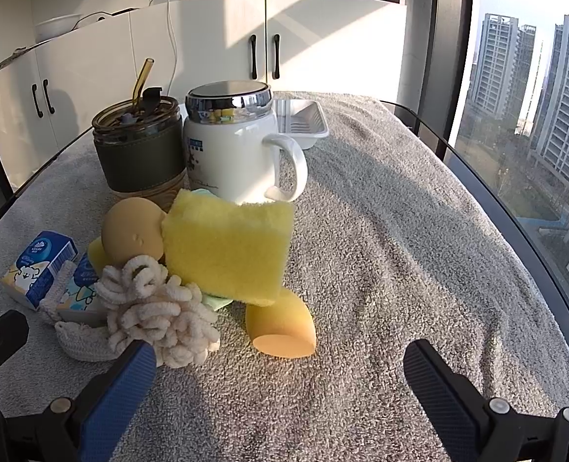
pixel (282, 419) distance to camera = 14.6 centimeters
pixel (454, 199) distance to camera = 33.1 centimeters
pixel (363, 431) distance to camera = 14.0 centimeters
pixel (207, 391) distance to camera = 15.8 centimeters
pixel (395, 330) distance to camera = 19.2 centimeters
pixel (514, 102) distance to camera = 59.5 centimeters
